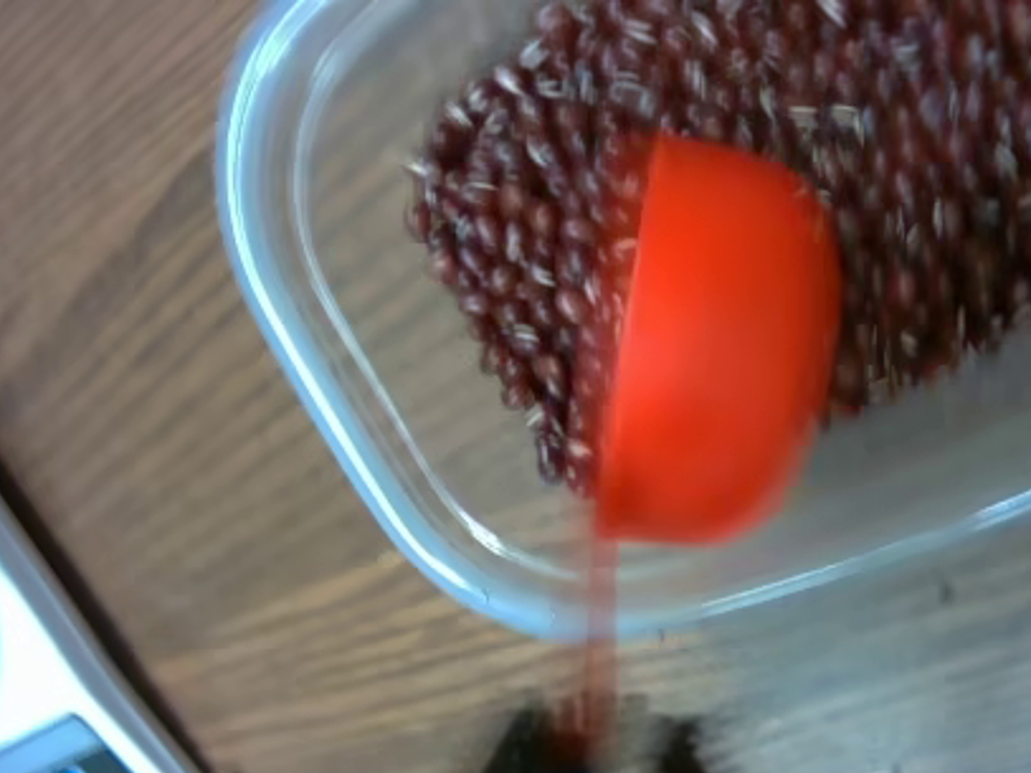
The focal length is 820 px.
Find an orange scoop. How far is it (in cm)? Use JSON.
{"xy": [730, 325], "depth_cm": 10.2}
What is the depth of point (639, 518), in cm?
11.1
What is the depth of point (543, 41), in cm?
14.8
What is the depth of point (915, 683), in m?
0.204
